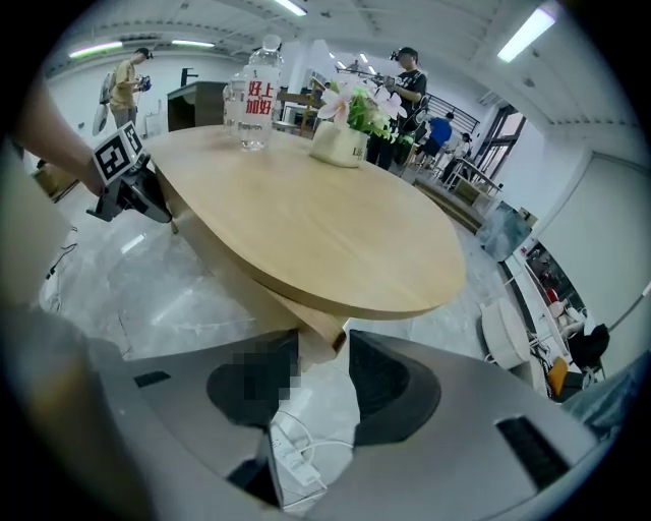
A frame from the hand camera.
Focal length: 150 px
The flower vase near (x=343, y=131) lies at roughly 23.4cm from the camera.
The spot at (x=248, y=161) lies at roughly 19.6cm from the camera.
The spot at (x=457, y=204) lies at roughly 218.8cm from the camera.
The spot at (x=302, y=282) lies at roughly 8.4cm from the camera.
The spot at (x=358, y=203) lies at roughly 17.9cm from the camera.
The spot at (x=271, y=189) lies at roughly 14.7cm from the camera.
